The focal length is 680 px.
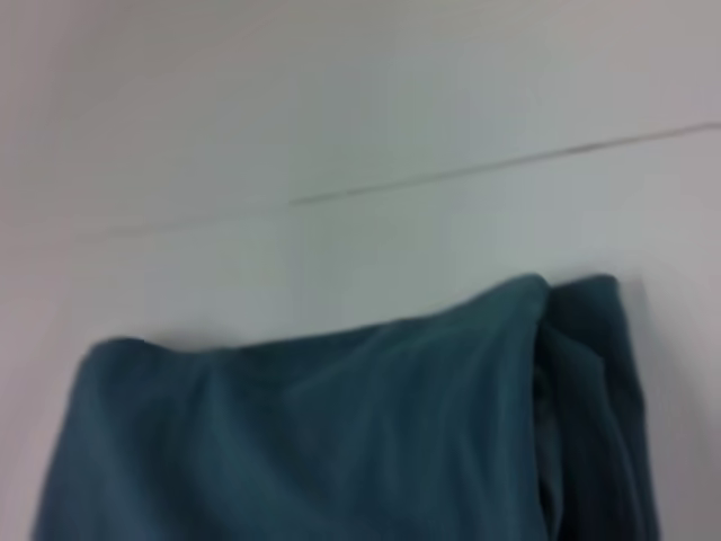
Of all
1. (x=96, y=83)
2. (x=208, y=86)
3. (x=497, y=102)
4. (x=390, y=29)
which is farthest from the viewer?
(x=96, y=83)

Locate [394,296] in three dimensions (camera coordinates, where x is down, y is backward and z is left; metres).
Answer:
(0.011, -0.308, -0.012)

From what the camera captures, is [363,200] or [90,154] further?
[90,154]

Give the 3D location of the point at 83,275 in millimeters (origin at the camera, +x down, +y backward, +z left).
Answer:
(1, -422, 174)

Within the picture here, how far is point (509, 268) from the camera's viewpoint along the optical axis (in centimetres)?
28.9

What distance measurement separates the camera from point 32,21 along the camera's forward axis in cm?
67.5

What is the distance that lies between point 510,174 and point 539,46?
8.0 cm

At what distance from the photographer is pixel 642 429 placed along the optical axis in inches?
9.18

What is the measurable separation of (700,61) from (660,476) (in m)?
0.183

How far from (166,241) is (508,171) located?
20.5 centimetres

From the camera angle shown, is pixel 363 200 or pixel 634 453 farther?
pixel 363 200

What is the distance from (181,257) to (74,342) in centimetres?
7.8

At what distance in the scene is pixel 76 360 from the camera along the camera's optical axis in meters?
0.384

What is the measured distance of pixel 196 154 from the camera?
43.4 centimetres

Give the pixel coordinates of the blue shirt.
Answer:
(316, 440)

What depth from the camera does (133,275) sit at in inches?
15.74

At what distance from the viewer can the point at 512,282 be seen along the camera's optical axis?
0.281 metres

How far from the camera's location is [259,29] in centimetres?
47.8
